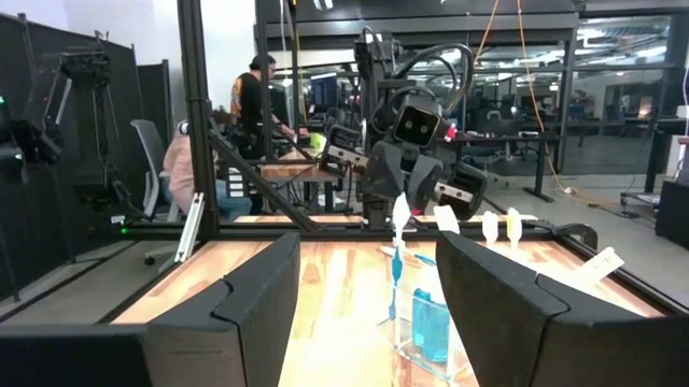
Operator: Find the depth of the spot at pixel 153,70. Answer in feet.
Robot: It's roughly 11.0 ft from the lens.
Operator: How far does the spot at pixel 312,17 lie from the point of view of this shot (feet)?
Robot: Close to 11.9 ft.
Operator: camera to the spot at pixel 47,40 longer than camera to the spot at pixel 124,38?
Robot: no
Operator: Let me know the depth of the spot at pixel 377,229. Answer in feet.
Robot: It's about 2.5 ft away.
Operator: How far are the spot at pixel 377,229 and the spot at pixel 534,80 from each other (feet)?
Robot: Straight line: 13.5 ft.
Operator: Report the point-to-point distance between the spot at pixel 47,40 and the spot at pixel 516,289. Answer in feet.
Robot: ~10.9 ft
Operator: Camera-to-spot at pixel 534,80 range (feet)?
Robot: Looks like 13.1 ft.
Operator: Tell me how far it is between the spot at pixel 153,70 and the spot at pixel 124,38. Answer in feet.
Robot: That's roughly 1.3 ft.
